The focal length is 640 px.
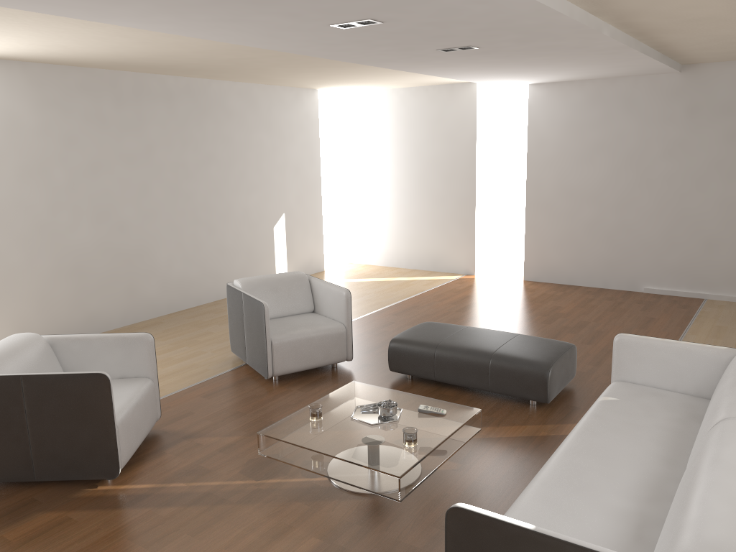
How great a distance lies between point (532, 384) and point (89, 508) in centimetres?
279

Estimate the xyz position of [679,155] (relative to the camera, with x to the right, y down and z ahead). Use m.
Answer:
(3.51, -1.36, 7.18)

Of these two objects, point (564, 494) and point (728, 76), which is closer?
point (564, 494)

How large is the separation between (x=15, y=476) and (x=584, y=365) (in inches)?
161

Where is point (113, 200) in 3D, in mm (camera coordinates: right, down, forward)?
(-2572, -768, 6452)

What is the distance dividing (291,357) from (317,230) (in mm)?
4467

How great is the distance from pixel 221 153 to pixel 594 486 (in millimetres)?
6070

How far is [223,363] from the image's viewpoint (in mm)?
5463

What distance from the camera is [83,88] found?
6.07 meters

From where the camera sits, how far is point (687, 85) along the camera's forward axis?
7.01 meters

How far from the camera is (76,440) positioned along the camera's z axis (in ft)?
11.2

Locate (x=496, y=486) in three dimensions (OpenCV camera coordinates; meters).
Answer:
(0.68, 1.12, 3.40)

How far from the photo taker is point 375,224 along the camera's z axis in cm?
965

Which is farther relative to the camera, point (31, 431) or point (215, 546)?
point (31, 431)

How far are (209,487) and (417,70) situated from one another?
4.40 metres

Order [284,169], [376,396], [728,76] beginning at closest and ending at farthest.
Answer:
[376,396], [728,76], [284,169]

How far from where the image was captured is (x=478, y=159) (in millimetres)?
8607

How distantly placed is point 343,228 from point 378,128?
5.42ft

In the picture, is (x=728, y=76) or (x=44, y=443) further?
(x=728, y=76)

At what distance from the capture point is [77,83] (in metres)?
6.02

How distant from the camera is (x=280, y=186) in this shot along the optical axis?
8.49 meters

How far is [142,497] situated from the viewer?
3370 mm

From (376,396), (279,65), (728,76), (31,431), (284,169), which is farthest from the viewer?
(284,169)
